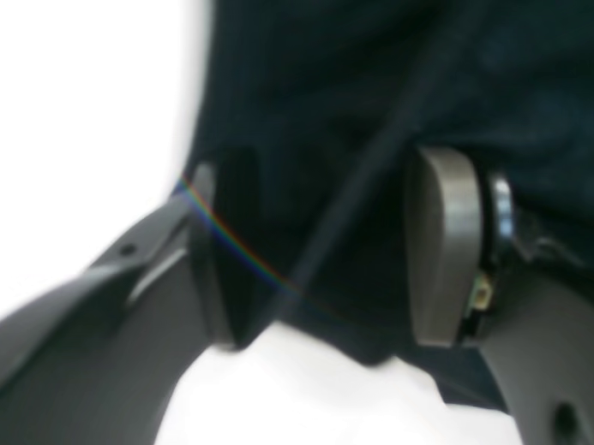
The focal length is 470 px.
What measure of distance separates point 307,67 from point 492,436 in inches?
5.19

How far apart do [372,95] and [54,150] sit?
0.352 feet

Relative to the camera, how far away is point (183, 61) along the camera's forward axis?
0.143m

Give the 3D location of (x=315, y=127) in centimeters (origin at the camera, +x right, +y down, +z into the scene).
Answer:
(0.5, -2.6, 12.6)

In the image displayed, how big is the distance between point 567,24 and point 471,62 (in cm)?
2.5

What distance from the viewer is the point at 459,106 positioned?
11.3 cm

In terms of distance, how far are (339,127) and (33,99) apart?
10.3cm

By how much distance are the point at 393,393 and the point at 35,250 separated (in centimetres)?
13.3

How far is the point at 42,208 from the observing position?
0.168 metres

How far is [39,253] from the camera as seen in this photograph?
0.566ft

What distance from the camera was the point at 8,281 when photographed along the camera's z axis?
178mm

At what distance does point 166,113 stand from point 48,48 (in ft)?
0.143

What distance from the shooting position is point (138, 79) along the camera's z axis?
148mm

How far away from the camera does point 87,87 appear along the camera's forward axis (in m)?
0.153

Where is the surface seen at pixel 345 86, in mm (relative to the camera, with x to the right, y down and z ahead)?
(13, -36, 122)

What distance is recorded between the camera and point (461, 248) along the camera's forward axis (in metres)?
0.084

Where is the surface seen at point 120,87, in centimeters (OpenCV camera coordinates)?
(-5.4, -4.2, 15.0)

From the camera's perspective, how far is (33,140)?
0.162m
